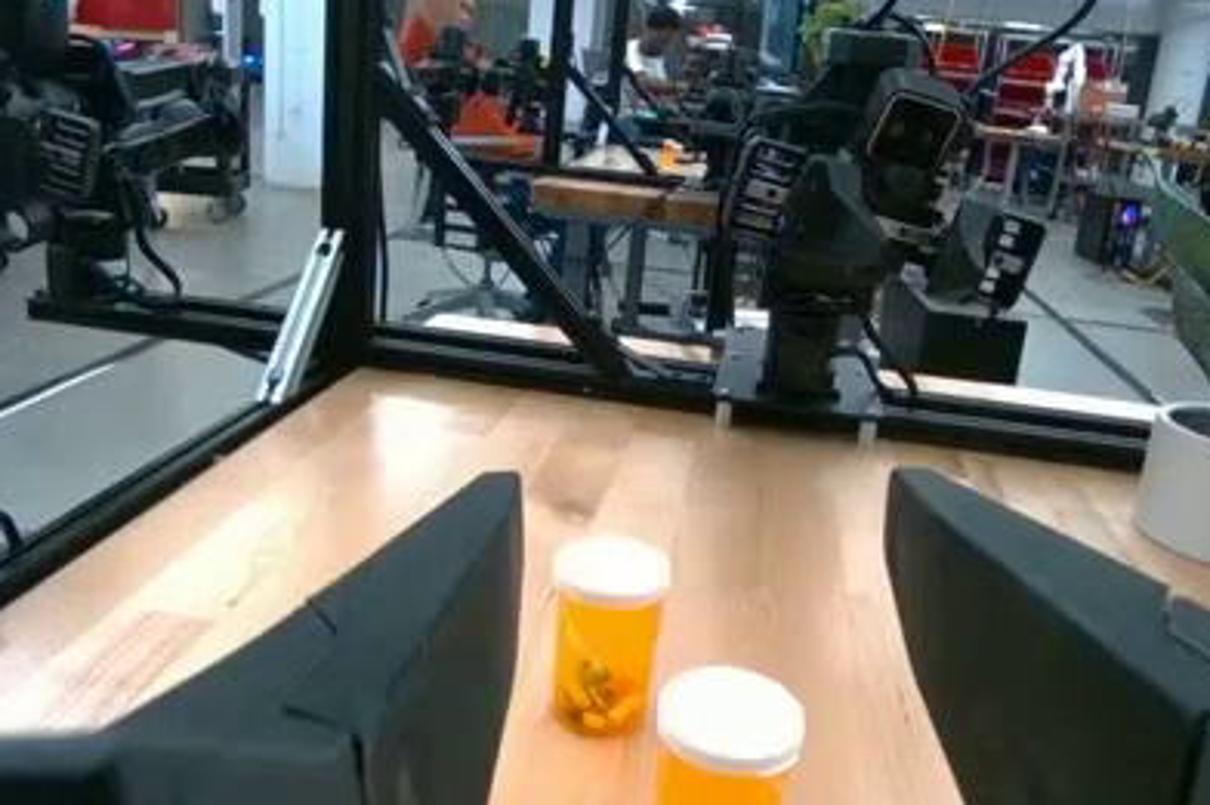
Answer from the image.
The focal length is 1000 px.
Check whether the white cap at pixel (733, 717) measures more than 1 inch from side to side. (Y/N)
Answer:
Y
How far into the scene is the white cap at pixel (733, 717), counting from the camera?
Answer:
11.9 inches
